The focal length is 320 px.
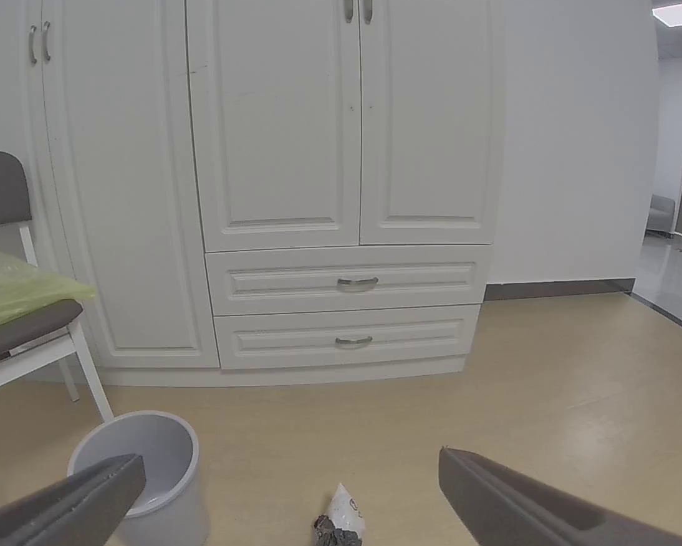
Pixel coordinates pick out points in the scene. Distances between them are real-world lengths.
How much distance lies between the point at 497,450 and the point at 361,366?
459 millimetres

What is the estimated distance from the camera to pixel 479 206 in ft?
2.847

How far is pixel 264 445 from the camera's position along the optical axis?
73.5cm

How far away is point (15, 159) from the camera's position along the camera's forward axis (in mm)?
543

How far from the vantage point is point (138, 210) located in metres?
0.706

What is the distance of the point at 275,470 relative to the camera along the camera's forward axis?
2.185ft

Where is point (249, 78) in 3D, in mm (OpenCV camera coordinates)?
(-194, -447, 660)

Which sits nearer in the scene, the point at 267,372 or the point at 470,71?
the point at 470,71

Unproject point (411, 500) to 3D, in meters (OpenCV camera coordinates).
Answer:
(0.171, 0.490, 0.615)

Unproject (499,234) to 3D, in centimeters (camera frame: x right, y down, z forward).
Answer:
(77.7, -19.4, 154.1)

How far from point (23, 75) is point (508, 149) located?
1.797 m

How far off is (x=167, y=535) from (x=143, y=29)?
1.036 m

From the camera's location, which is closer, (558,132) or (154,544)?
(154,544)

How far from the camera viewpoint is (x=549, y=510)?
0.184 feet

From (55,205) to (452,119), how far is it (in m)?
1.061

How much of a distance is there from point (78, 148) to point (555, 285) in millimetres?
2196

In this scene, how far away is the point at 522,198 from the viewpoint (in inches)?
58.88

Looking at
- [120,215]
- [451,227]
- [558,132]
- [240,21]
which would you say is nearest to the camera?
[240,21]

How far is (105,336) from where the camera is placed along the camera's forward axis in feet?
2.620

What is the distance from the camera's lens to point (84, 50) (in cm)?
54.1

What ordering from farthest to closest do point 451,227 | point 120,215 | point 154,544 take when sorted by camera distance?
1. point 451,227
2. point 120,215
3. point 154,544

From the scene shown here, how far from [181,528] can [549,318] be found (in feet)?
5.553

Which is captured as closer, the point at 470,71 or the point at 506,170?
the point at 470,71
